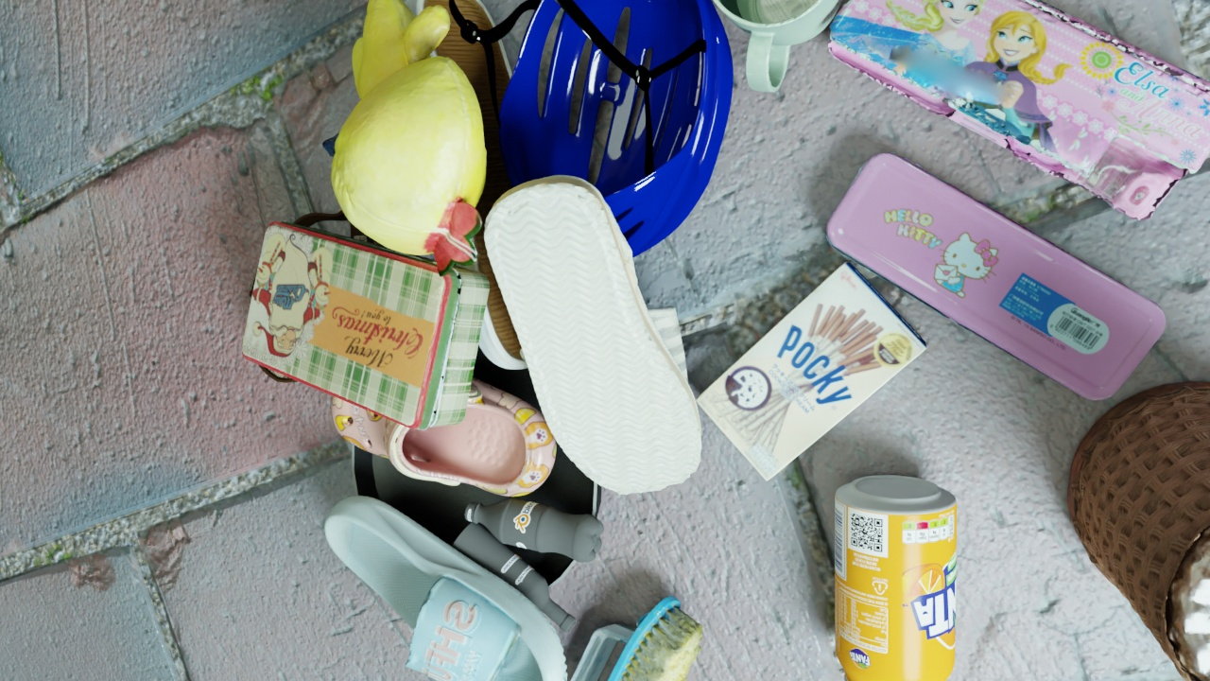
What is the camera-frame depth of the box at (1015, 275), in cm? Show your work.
Edges: (847, 190), (1139, 363)
True size parallel to the image plane ~ 22.6 cm
Size in pixels = sqrt((1139 - 847)**2 + (363 - 190)**2) = 339 px
Focal length ~ 870 px
Distance = focal length * true size / size in pixels = 870 * 22.6 / 339 = 58.0 cm
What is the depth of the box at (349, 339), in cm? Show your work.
Edges: (250, 300), (475, 358)
True size parallel to the image plane ~ 17.1 cm
Size in pixels = sqrt((475 - 250)**2 + (358 - 300)**2) = 232 px
Distance = focal length * true size / size in pixels = 870 * 17.1 / 232 = 64.1 cm
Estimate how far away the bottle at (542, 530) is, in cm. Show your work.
Edges: (464, 511), (601, 542)
True size parallel to the image plane ~ 10.9 cm
Size in pixels = sqrt((601 - 464)**2 + (542 - 511)**2) = 140 px
Distance = focal length * true size / size in pixels = 870 * 10.9 / 140 = 67.7 cm
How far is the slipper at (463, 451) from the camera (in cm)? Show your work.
Edges: (331, 407), (556, 451)
True size parallel to the image plane ~ 17.7 cm
Size in pixels = sqrt((556 - 331)**2 + (451 - 407)**2) = 229 px
Distance = focal length * true size / size in pixels = 870 * 17.7 / 229 = 67.2 cm
